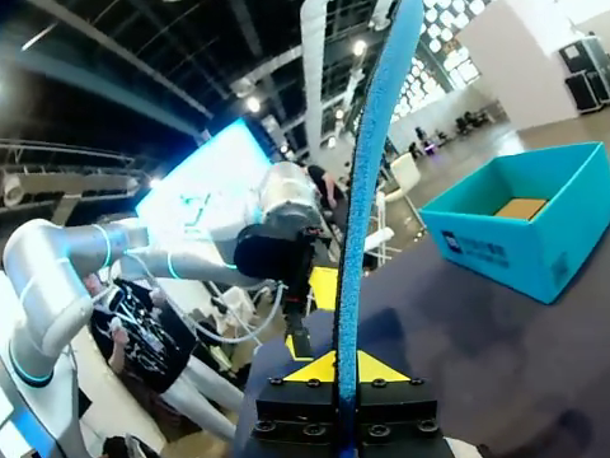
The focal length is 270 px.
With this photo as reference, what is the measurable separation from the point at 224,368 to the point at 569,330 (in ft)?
10.576

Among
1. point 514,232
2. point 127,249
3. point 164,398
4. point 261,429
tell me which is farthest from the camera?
point 164,398

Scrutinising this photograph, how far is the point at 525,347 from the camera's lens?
234 millimetres

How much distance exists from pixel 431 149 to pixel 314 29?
434.5 cm

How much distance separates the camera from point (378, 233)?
8.179 feet

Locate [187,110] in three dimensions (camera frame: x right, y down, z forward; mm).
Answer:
(-2737, -2698, 5245)

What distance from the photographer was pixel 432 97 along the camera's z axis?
6.188 meters

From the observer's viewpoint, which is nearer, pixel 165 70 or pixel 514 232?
pixel 514 232

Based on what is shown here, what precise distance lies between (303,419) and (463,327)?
0.401 metres

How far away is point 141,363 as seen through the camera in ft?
4.032

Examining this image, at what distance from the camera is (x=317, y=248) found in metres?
0.278

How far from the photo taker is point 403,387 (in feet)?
0.237

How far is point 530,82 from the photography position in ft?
10.623

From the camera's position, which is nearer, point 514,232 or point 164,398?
point 514,232

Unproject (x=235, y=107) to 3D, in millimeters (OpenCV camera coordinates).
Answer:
(-1811, -3028, 6081)

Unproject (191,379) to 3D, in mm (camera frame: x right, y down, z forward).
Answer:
(-756, 905, 1382)

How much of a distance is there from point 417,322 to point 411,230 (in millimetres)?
3057

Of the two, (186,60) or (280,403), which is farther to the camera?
(186,60)

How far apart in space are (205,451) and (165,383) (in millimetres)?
1011

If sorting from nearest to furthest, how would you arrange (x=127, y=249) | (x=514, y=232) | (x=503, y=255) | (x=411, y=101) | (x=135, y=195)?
(x=514, y=232), (x=503, y=255), (x=127, y=249), (x=135, y=195), (x=411, y=101)

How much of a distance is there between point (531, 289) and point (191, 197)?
6.066 ft

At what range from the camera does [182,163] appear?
5.540 feet

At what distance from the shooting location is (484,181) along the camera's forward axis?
586 mm
